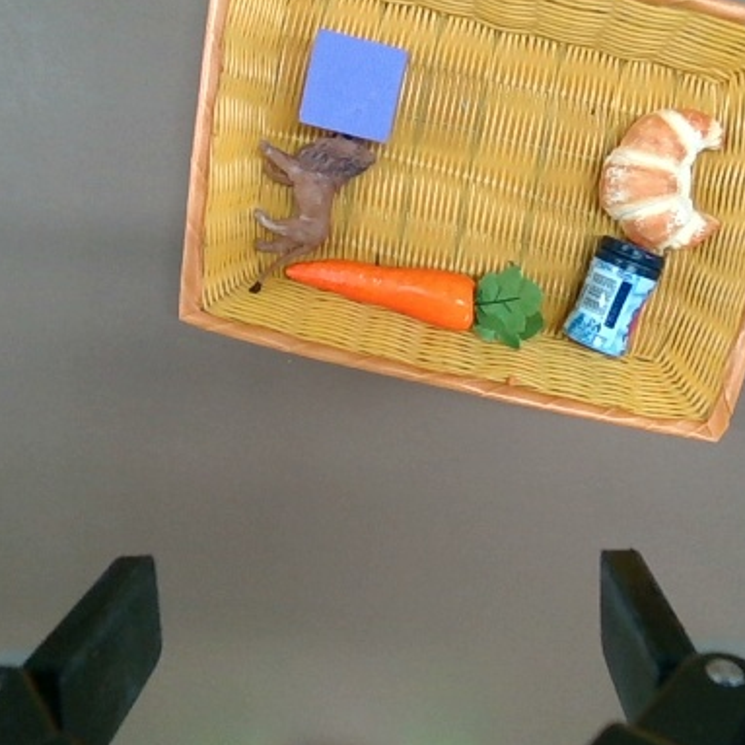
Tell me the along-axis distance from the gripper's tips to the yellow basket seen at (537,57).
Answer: approximately 39.5 cm
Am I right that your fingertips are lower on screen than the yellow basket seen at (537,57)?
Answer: yes
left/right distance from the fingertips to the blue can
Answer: 14.7 cm right
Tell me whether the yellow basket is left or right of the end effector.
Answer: right
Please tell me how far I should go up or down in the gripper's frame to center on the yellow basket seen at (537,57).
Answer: 18.1 cm up
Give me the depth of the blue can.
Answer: approximately 51.9 cm
